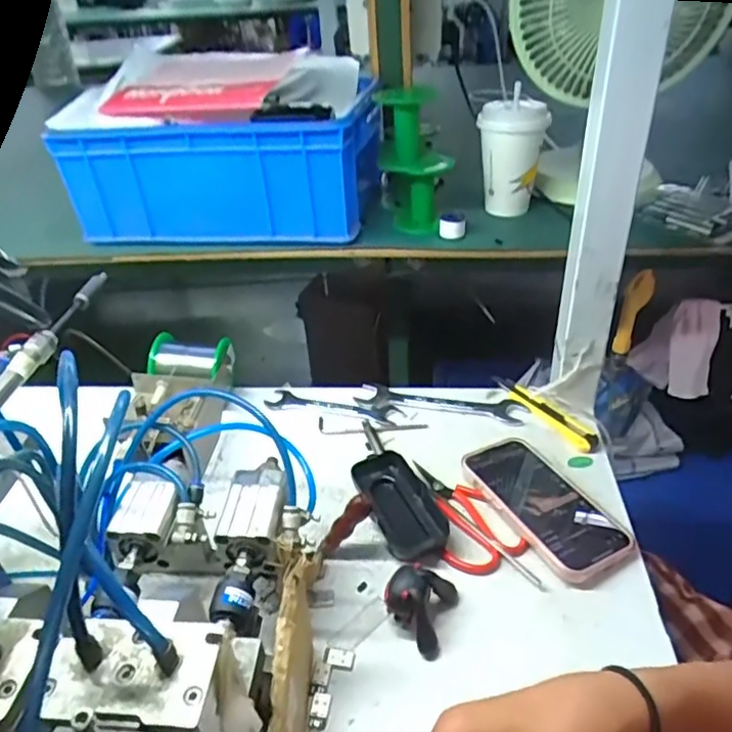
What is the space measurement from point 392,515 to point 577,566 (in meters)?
0.163

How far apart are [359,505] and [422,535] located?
0.080 m

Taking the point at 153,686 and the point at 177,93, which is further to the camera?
the point at 177,93

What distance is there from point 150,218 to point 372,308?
1030mm

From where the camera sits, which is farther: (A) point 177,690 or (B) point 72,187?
(B) point 72,187

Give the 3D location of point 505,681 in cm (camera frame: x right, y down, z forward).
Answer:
(9.8, 22.1, 43.0)

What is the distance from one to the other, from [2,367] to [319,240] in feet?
1.055

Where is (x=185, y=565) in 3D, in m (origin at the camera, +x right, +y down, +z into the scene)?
(-0.150, 0.166, 0.509)

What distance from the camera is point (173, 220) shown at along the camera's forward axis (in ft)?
2.248

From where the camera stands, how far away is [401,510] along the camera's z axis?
21.76 inches

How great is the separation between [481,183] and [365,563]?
485 mm

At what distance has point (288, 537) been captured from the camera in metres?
0.420

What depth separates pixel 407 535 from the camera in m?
0.537

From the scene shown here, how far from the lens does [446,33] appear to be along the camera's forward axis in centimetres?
89.0

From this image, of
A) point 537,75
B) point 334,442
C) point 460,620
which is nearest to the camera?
point 460,620

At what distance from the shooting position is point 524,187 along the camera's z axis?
69.3 centimetres

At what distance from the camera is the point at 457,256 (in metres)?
0.658

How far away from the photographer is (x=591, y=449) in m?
0.590

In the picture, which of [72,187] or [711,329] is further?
[711,329]

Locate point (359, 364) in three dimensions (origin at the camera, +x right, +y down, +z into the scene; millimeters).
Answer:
(-20, -5, 1822)

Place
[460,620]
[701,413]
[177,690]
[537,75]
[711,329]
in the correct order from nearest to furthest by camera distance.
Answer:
[177,690], [460,620], [537,75], [711,329], [701,413]

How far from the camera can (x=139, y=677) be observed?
0.809ft

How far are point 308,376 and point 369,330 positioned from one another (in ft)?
0.935
